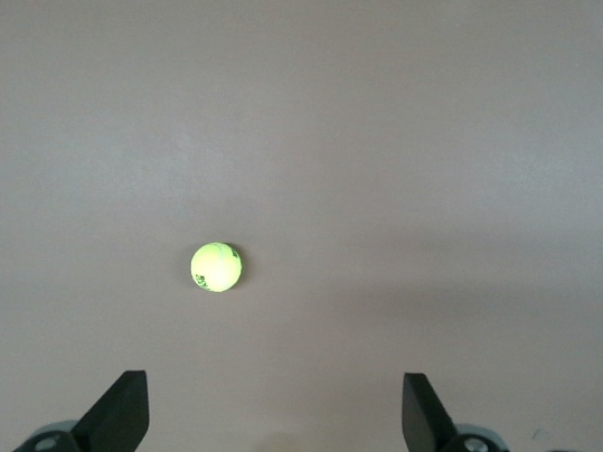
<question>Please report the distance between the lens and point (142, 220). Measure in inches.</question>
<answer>24.8</answer>
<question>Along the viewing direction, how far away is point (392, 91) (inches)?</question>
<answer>24.2</answer>
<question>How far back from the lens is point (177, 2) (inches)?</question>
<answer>23.9</answer>
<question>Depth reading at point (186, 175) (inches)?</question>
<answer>24.6</answer>
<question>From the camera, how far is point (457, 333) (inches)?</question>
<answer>25.2</answer>
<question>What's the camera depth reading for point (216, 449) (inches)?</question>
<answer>25.9</answer>
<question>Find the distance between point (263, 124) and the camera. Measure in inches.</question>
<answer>24.4</answer>
